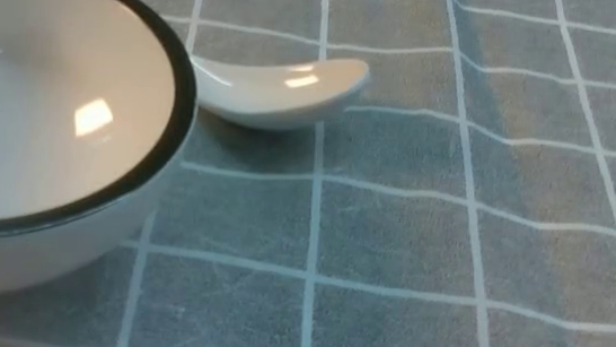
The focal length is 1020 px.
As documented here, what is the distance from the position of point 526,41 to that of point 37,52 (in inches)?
7.63

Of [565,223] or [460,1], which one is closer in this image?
[565,223]

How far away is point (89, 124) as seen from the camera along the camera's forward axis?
0.907 ft

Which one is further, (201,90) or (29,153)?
(201,90)

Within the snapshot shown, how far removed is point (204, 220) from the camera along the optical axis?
30.1 cm

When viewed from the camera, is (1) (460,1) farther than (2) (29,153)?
Yes

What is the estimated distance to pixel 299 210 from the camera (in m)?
0.31

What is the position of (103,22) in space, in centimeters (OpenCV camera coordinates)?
(-5.8, -4.3, 28.9)

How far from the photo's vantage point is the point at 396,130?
34.8 cm

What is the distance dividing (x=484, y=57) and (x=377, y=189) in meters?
0.09

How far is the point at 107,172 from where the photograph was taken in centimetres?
25.0

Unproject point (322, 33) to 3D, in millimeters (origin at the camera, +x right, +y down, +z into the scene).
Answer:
(5, -52, 382)

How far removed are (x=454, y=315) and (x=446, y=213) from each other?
4.1 centimetres

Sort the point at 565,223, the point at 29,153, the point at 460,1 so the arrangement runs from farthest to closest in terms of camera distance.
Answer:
the point at 460,1
the point at 565,223
the point at 29,153

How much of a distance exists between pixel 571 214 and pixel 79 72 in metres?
0.16

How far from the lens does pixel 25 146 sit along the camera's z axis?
273mm

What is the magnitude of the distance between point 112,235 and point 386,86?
151 millimetres

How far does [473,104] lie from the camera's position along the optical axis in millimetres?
365

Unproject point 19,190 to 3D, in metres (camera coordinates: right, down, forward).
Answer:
(-0.074, 0.004, 0.259)

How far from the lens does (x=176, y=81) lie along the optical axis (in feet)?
0.87

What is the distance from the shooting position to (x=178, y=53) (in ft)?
0.90

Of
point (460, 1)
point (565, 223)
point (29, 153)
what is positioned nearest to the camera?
point (29, 153)

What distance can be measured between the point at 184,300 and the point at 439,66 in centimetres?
14.7
